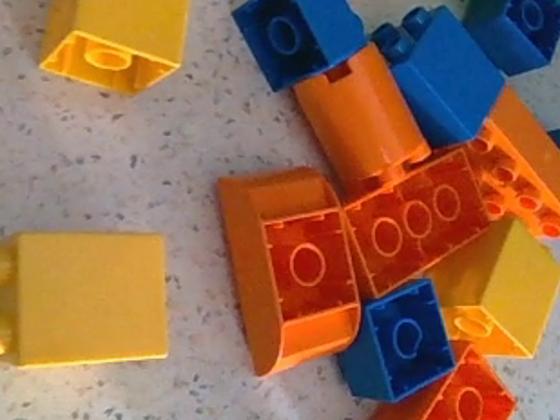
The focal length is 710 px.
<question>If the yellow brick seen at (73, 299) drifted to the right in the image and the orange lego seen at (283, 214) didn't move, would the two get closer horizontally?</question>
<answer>yes</answer>
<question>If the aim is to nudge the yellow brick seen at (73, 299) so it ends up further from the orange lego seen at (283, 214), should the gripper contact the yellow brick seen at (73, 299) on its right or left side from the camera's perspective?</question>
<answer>right</answer>
